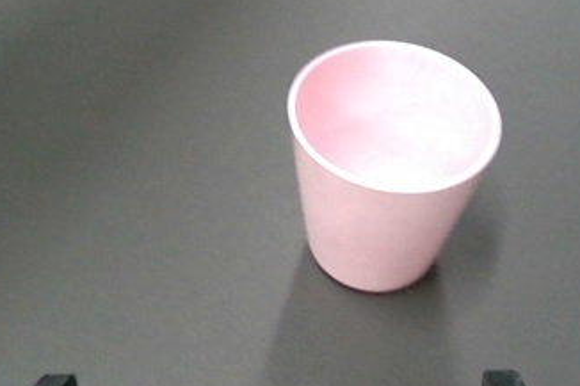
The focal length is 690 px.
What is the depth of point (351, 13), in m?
0.42
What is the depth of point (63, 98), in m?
0.36
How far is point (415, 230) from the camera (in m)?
0.24
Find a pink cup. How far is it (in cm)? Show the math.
Position in the image: (395, 125)
Endpoints: (383, 41), (418, 280)
Size in pixels = sqrt((418 - 383)^2 + (280 - 41)^2) = 242 px
True size ≈ 9.8 cm
Depth = focal length * true size / size in pixels = 690 * 9.8 / 242 = 27.9 cm
